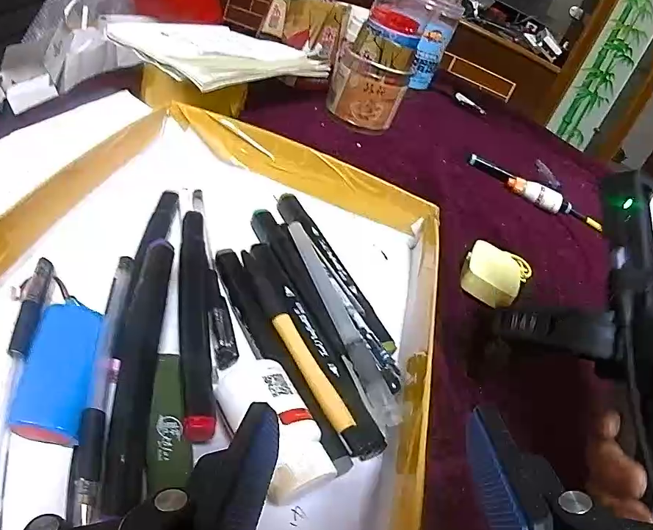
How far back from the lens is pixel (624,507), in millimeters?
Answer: Roughly 153 millimeters.
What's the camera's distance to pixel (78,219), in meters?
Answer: Roughly 0.255 meters.
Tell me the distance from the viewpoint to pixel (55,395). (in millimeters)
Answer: Looks like 160 millimeters.
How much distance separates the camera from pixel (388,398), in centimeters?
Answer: Roughly 21.8 centimeters from the viewpoint.
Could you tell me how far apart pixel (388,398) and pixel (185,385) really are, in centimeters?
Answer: I'd say 10.0 centimeters.
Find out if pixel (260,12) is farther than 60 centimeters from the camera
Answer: yes
